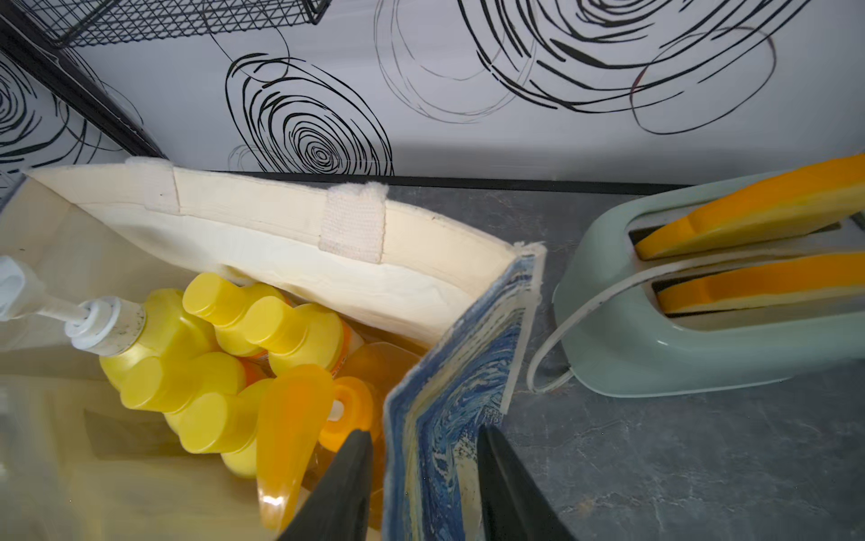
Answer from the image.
**With x increasing rightward, is the step dx from the yellow cap at (214, 299) to the image centre positive?**
Yes.

**To get the yellow cap at (214, 299) farther from the gripper, should someone slide it left or right in the camera image?**
Left.

**After mirroring the image left-to-right, on which side of the gripper, left or right, would the small yellow bottle at (304, 335) sit?**
Right.

